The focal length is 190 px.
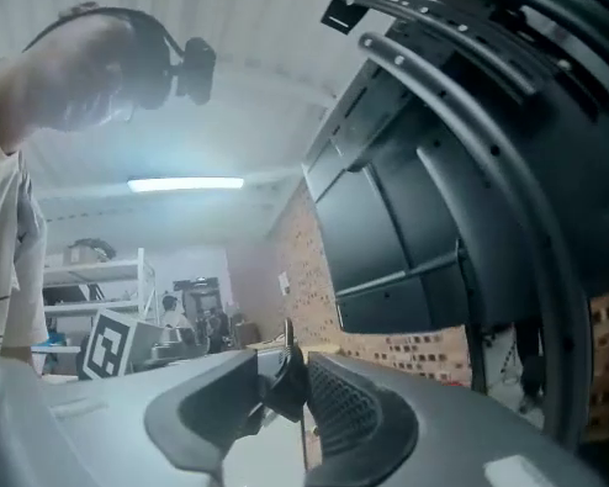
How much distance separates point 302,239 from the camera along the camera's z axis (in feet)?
7.117

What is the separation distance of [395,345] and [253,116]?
2290 millimetres

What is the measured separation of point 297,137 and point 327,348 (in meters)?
2.286

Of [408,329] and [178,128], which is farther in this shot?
[178,128]

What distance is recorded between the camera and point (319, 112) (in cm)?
175.8

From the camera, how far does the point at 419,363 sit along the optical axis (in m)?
0.963

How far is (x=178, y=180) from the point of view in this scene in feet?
4.985

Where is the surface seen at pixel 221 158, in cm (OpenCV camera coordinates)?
(-92.4, -99.2, 192.9)

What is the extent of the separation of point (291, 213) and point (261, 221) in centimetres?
105.7

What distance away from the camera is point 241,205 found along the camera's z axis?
9.184ft

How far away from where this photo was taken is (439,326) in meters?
0.270

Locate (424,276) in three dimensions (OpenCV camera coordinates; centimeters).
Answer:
(22.0, 5.6, 31.1)

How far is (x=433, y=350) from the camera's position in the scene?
2.961 feet

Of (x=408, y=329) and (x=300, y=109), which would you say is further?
(x=300, y=109)

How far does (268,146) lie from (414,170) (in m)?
2.017

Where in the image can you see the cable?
[290, 384]

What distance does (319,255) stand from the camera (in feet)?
6.220

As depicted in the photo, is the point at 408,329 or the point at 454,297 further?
the point at 408,329
